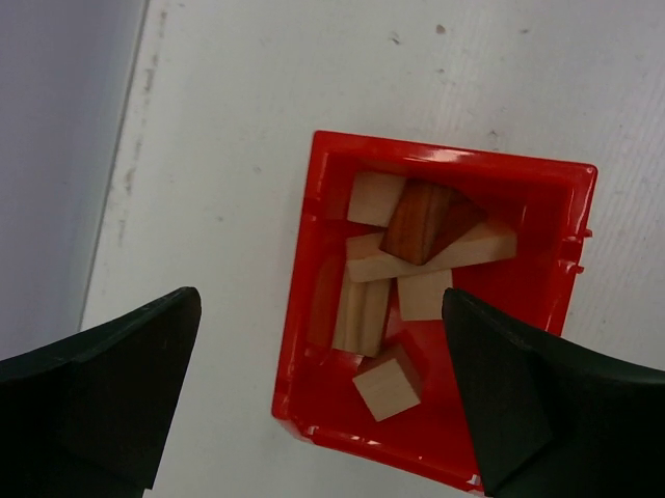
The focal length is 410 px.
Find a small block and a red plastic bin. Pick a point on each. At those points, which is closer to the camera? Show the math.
Small block: at (421, 291), depth ~ 21.9 cm
Red plastic bin: at (541, 196), depth ~ 19.4 cm
Depths: 19.4 < 21.9
Closer to the camera: red plastic bin
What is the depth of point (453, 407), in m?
0.249
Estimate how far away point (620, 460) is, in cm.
6.1
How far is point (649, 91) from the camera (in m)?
0.217
